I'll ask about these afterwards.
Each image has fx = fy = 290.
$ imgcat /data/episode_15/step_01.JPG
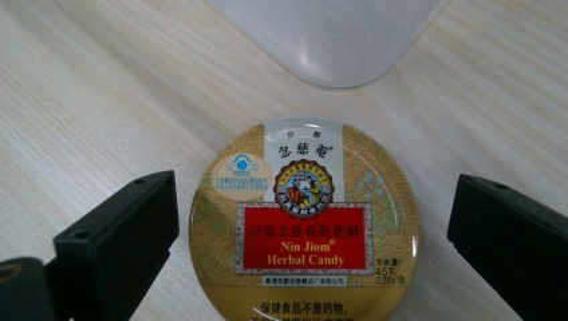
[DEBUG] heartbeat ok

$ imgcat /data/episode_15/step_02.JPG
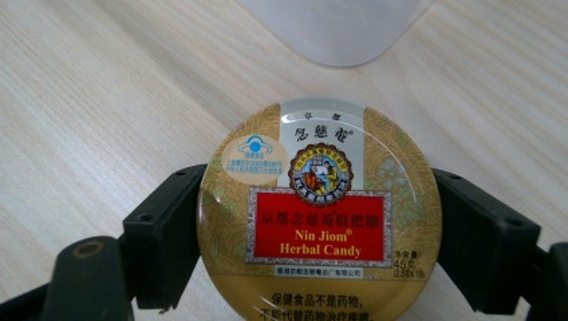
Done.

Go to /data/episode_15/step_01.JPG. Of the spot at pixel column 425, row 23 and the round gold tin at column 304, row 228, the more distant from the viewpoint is the spot at pixel column 425, row 23.
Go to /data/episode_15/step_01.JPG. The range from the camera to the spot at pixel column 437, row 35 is 12.3 cm.
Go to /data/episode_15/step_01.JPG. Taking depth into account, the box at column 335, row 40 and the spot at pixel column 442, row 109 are 5.2 cm apart.
